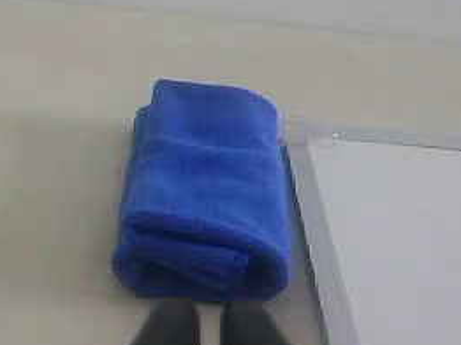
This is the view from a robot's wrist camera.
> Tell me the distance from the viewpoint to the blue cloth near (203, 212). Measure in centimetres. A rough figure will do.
~39 centimetres
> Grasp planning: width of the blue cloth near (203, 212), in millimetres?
~83 millimetres
